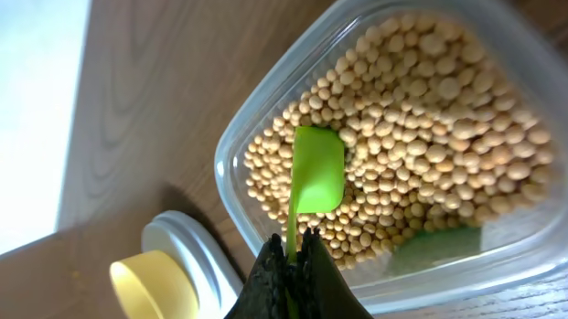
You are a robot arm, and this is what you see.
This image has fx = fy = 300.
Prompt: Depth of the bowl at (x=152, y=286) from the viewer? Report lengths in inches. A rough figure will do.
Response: Maybe 12 inches.

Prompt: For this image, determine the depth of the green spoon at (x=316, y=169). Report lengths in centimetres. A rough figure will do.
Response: That's 13 centimetres.

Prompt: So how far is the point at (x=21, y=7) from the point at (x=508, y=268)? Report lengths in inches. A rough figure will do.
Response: Around 19 inches.

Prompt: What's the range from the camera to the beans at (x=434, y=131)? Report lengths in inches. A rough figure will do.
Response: Estimated at 5 inches.

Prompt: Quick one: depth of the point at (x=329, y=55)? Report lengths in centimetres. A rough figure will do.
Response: It's about 13 centimetres away.

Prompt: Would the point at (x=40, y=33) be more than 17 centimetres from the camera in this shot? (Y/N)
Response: Y

